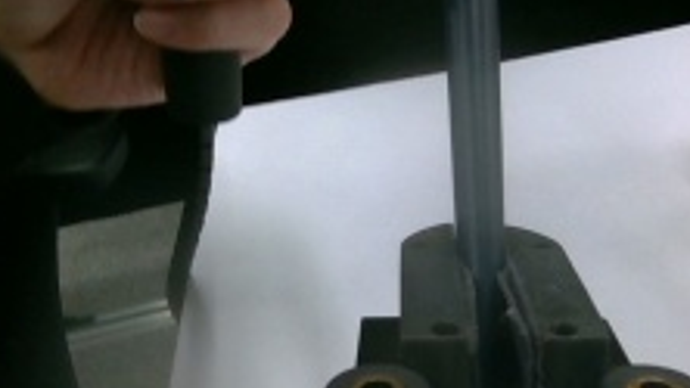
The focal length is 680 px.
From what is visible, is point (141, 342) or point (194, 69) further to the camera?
point (141, 342)

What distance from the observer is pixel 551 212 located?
353 millimetres

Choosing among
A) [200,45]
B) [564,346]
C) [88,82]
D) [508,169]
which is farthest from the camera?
[508,169]

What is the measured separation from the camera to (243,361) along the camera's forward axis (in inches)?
11.96

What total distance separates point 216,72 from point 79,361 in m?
1.307

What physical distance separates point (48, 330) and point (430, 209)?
0.300 meters

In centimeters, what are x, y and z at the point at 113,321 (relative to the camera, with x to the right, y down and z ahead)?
(-48.6, 27.2, 147.1)

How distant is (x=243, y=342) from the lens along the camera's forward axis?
315mm

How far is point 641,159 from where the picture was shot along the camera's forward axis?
1.249 feet

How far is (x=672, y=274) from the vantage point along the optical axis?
0.292 m

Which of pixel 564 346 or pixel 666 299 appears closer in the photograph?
pixel 564 346

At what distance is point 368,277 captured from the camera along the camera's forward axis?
0.338 metres

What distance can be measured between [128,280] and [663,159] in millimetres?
1423

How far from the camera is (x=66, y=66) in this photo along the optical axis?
0.237 meters

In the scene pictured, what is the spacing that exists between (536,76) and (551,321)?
18.36 inches

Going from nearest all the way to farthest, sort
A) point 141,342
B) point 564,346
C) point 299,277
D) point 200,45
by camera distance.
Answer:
point 564,346 < point 200,45 < point 299,277 < point 141,342

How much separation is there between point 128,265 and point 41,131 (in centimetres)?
146.3

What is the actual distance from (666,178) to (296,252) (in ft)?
0.682

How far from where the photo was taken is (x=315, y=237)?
380 millimetres

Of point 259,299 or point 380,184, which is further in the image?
point 380,184

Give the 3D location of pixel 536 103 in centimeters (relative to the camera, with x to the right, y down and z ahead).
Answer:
(13.5, -6.4, 47.0)

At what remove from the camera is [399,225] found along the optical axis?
14.68 inches

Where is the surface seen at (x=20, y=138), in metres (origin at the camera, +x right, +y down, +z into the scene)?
(-0.126, -0.021, 0.281)
